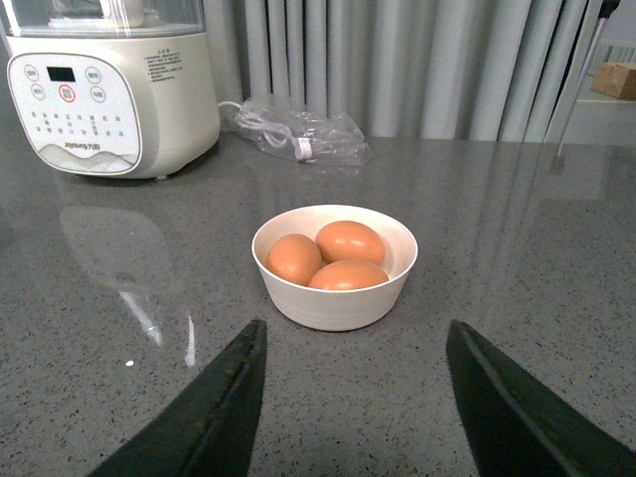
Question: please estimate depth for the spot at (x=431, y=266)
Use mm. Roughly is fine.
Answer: Roughly 342 mm

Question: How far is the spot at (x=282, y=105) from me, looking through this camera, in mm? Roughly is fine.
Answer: Roughly 613 mm

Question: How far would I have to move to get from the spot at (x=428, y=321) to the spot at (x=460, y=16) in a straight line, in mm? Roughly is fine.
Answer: Roughly 513 mm

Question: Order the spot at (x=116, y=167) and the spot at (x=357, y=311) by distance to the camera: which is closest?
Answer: The spot at (x=357, y=311)

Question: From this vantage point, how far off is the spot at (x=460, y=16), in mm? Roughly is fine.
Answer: Roughly 584 mm

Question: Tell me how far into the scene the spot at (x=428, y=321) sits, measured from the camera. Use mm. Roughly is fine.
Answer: Roughly 283 mm

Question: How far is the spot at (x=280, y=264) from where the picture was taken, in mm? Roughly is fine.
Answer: Roughly 279 mm

